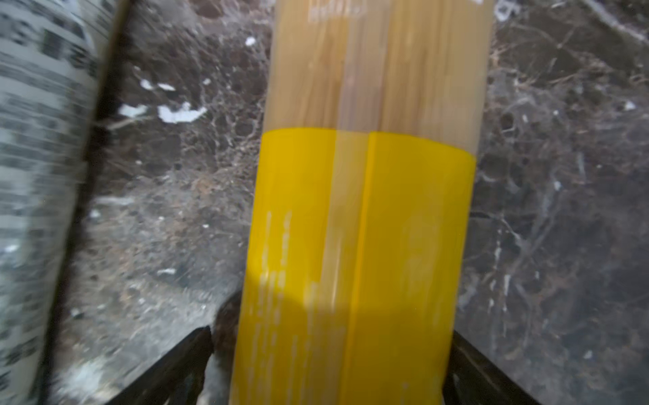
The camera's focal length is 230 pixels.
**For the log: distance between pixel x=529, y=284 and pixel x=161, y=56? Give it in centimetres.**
18.7 centimetres

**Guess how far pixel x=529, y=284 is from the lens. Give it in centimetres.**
9.8 centimetres

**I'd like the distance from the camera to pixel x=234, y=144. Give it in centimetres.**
10.1 centimetres

